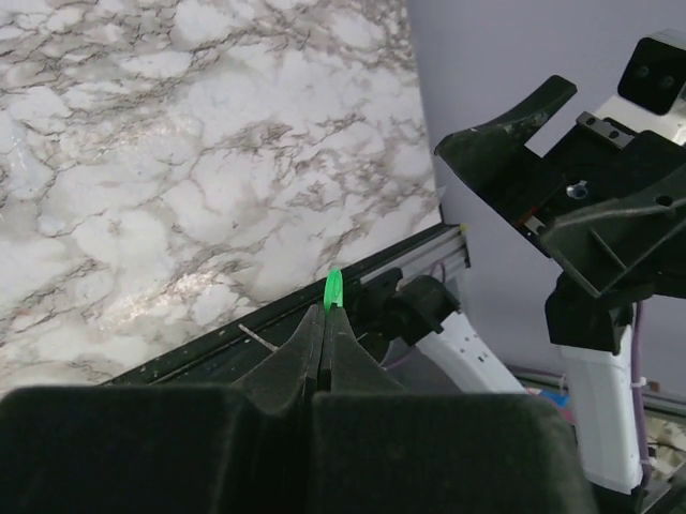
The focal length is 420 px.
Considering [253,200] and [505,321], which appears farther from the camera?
[505,321]

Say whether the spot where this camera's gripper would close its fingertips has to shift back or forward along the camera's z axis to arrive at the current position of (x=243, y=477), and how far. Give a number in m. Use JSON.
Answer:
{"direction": "back", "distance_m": 0.105}

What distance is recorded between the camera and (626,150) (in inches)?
10.75

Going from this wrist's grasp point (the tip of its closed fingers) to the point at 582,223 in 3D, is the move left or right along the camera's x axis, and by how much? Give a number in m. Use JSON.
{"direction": "right", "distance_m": 0.131}

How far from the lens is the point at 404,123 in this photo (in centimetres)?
70.9

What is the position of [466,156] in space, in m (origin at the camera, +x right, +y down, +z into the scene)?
(0.082, -0.071, 0.283)

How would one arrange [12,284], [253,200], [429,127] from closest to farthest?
[12,284]
[253,200]
[429,127]

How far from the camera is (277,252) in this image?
1.775ft

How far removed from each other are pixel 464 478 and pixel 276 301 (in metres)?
0.527

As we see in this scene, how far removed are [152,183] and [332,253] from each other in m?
0.262

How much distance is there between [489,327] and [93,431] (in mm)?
897

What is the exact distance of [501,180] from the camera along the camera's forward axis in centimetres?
31.7

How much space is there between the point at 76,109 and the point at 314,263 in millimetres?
322

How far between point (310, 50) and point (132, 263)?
0.363m

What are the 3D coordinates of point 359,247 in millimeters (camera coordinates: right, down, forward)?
(21, -22, 645)

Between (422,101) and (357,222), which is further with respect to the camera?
(422,101)

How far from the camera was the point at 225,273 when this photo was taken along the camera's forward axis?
0.493 metres

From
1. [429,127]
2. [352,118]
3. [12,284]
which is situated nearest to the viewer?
[12,284]

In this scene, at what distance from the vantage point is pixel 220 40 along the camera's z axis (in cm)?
47.5

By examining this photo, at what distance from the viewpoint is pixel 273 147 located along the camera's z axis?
1.744ft

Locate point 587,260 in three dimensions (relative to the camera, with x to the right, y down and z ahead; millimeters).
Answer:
(141, -1, 242)

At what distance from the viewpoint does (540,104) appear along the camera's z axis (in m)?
0.295

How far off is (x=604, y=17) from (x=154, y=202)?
628mm

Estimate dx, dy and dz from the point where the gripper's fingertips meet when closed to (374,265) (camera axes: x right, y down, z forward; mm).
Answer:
(52, -14, 521)

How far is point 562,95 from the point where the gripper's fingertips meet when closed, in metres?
0.254

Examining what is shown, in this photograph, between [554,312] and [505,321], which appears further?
[505,321]

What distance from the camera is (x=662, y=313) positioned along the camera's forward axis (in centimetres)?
63.4
